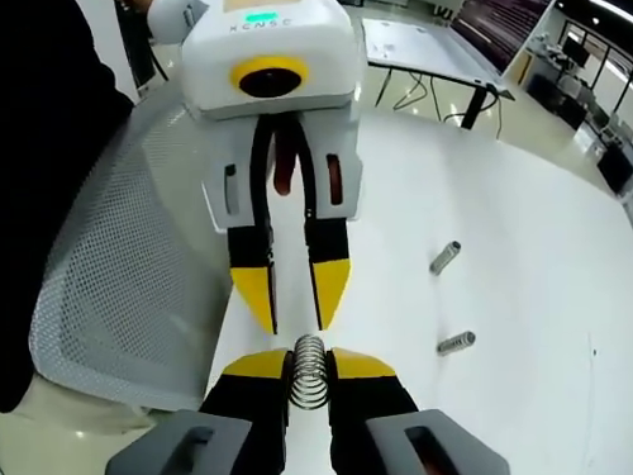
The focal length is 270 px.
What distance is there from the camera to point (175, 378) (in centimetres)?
19.9

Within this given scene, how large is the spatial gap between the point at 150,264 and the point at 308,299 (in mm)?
167

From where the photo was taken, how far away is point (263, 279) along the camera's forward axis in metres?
0.142

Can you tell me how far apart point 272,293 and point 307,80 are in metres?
0.110

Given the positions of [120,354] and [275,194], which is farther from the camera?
[275,194]

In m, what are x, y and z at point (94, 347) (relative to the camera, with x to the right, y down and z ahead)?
(-0.157, 0.080, 0.129)

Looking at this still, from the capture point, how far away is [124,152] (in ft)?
0.645

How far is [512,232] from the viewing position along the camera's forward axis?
0.349 meters

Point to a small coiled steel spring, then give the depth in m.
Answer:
(309,371), 0.113 m

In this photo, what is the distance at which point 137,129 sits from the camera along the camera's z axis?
208 mm

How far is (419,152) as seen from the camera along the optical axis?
0.429 metres

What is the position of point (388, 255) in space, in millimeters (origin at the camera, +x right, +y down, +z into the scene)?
(86, 21, 314)

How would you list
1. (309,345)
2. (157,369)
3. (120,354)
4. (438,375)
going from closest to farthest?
(309,345)
(120,354)
(157,369)
(438,375)

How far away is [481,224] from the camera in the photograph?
352 millimetres

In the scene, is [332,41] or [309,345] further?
[309,345]

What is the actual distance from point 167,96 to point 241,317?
0.260 meters

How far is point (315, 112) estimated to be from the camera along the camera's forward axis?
125mm

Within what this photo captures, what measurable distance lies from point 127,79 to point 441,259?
2272mm
